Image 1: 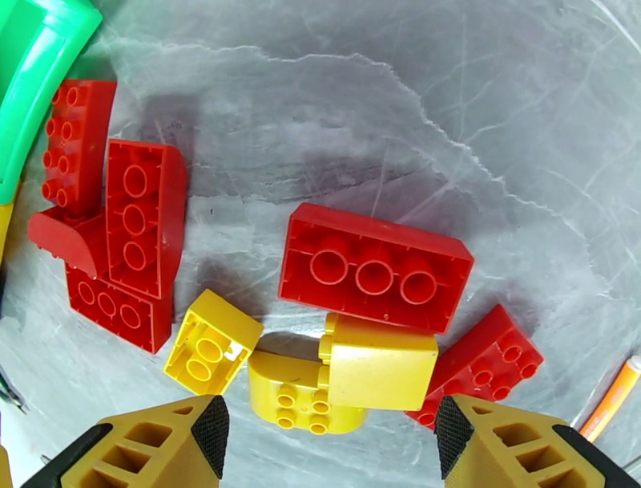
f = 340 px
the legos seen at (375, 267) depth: 5 inches
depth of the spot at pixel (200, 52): 5 inches
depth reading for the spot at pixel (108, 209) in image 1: 5 inches
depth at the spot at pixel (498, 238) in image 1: 5 inches
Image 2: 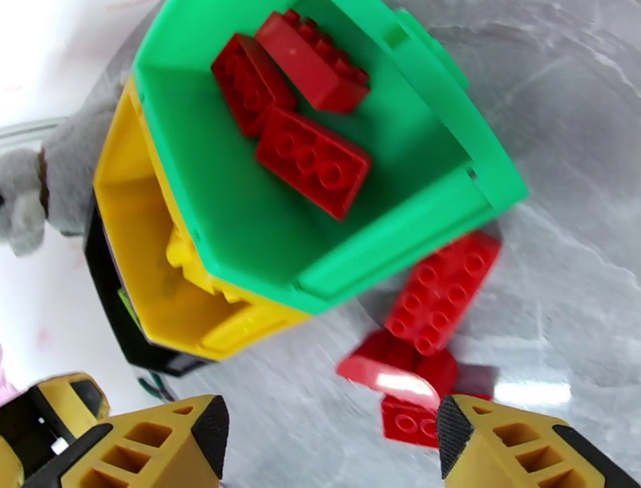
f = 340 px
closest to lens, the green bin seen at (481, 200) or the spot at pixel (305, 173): The green bin seen at (481, 200)
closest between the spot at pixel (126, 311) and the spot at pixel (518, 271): The spot at pixel (518, 271)
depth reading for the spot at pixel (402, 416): 7 inches
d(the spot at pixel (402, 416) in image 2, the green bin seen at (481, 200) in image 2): 5 inches
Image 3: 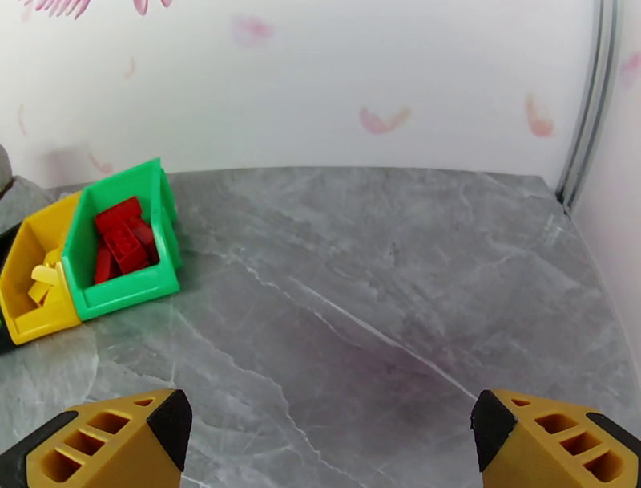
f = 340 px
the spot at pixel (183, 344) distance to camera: 11 inches
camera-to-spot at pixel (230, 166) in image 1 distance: 5 inches
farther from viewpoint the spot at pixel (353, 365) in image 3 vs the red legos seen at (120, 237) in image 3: The red legos seen at (120, 237) in image 3
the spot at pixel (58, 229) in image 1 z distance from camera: 5 inches
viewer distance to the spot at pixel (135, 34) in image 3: 13 inches
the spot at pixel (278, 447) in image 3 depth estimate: 8 inches
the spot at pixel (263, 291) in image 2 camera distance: 6 inches
